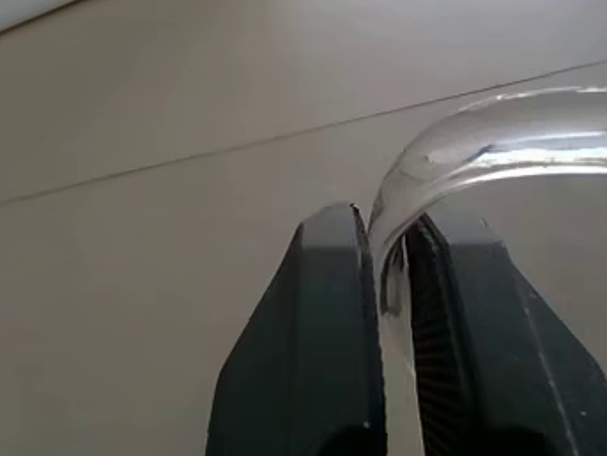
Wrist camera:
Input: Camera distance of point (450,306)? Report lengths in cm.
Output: 7.0 cm
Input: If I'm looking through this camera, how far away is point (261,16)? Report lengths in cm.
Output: 29.0 cm
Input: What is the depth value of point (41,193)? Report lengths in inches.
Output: 8.6 in
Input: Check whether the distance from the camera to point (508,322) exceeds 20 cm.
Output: no
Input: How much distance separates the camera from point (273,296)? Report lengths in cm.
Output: 7.3 cm
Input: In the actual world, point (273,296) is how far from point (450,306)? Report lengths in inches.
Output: 0.7 in
